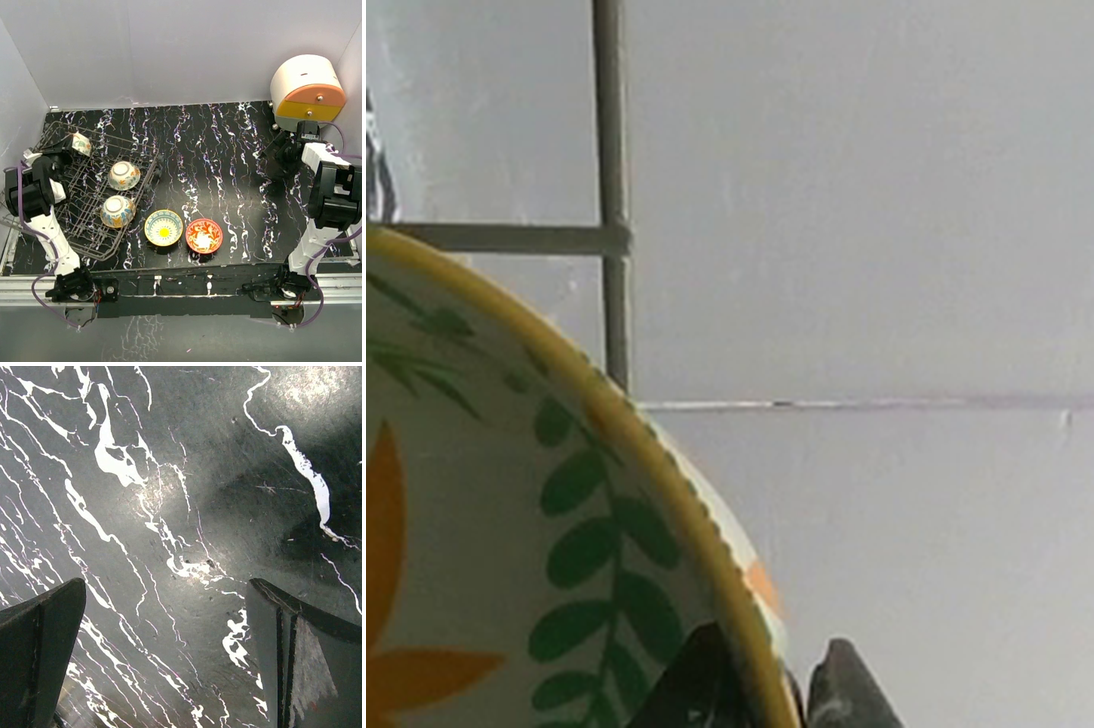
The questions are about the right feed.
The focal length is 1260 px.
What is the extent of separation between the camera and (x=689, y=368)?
18.80 inches

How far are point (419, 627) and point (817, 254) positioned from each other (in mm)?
302

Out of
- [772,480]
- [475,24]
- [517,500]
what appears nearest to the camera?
[517,500]

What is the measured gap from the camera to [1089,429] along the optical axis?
0.50 metres

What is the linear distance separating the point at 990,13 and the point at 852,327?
0.12 metres

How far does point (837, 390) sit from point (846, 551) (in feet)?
0.30

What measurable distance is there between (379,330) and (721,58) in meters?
0.27

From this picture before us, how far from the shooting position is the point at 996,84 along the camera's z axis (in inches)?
15.87

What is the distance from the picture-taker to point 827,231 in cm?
43.8

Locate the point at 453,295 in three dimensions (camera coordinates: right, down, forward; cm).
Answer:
(-2.8, -0.7, 13.1)

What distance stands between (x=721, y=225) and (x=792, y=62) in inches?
2.51

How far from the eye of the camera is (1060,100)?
0.41 m

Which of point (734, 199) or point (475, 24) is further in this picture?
point (734, 199)

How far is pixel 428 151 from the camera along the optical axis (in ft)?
1.36

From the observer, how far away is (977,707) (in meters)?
0.62

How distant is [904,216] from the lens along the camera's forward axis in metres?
0.43

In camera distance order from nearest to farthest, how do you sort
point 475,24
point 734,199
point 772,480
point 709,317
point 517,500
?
point 517,500 < point 475,24 < point 734,199 < point 709,317 < point 772,480

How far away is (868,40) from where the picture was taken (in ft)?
1.29

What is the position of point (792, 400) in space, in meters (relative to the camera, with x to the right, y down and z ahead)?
(0.025, 0.015, 0.488)

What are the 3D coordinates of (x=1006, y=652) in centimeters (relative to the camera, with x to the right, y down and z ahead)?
(13.4, 14.0, 59.2)

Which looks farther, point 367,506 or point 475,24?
point 475,24

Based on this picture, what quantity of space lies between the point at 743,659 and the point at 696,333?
35.1 cm

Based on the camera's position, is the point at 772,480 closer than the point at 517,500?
No
